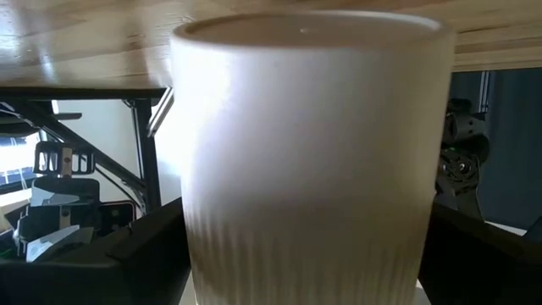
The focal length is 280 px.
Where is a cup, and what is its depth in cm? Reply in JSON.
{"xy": [311, 88], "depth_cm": 5.2}
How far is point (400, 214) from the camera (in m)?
0.066
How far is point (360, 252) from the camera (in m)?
0.067
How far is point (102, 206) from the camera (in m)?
0.343
